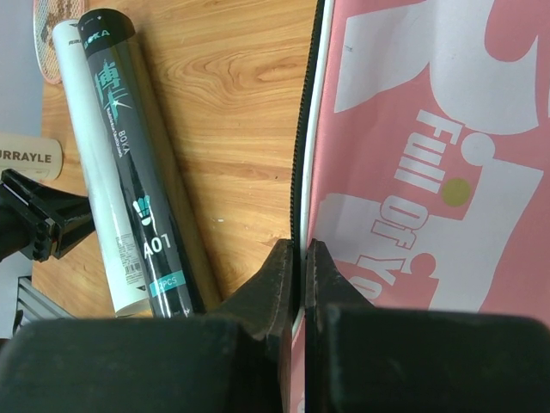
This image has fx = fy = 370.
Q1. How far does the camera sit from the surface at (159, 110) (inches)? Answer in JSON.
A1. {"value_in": 17.3}

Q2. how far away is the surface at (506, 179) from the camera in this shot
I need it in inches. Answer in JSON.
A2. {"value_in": 6.6}

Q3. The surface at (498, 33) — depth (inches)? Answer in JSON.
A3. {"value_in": 5.8}

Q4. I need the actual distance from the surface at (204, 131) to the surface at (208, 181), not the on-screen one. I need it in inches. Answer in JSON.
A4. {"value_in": 2.2}

